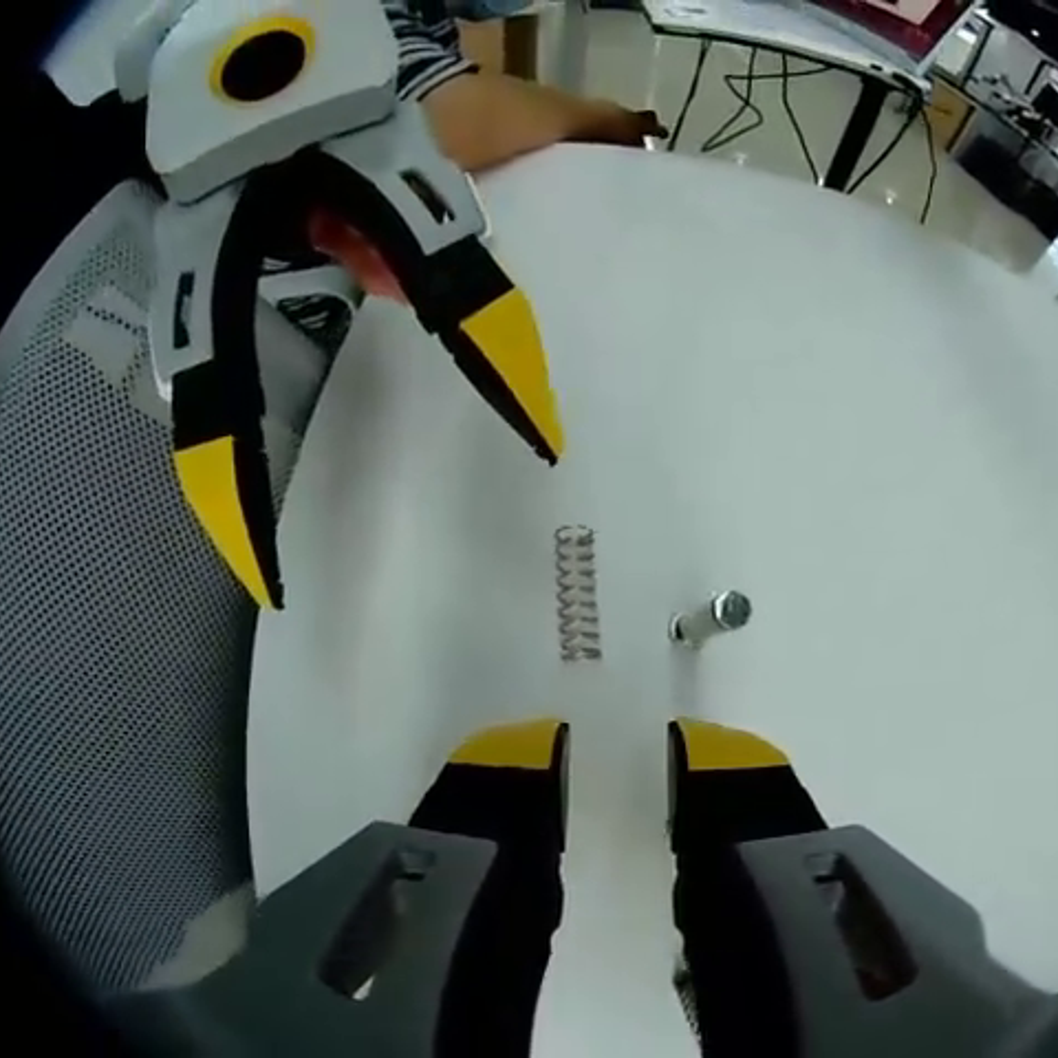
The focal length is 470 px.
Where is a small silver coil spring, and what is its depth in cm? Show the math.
Pixel: (576, 567)
Edge pixels: (573, 525), (581, 659)
Span in the image = sqrt((581 - 573)^2 + (659 - 525)^2) = 134 px
Real span: about 5.5 cm
Distance from the camera = focal length * real span / span in the image = 470 * 5.5 / 134 = 19.3 cm
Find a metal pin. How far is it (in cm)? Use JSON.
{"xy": [728, 611], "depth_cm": 12.6}
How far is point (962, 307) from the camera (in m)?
0.28
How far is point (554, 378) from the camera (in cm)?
22.3
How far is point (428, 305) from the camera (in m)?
0.11
